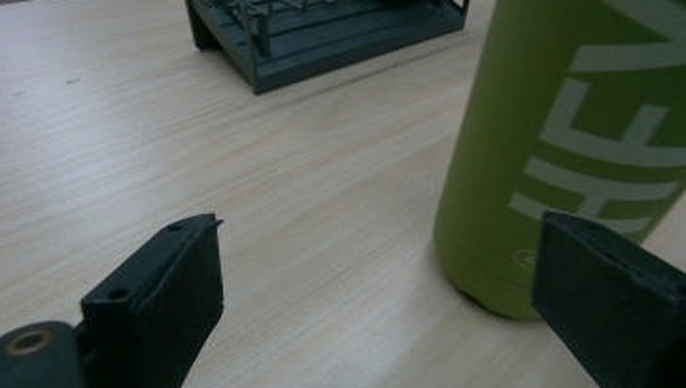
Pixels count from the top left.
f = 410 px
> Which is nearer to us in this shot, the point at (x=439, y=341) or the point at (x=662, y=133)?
the point at (x=662, y=133)
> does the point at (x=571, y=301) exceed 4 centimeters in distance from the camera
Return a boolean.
true
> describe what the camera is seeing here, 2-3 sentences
A pale wood-grain surface with a green cylindrical container standing on the right, marked with large light lettering. A dark rack with metal wires sits at the top, partly cut off. Two black gripper fingers reach in from the bottom corners.
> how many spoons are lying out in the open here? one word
Zero
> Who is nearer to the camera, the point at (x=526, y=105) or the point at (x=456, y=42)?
the point at (x=526, y=105)
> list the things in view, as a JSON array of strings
["green cylindrical container", "dark rack with metal wires", "pale wood-grain surface", "black gripper fingers"]
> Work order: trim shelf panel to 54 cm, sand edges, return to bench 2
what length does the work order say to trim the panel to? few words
54 cm
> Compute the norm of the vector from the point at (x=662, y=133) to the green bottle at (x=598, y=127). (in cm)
1.4 centimeters
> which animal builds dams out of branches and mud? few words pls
The beaver
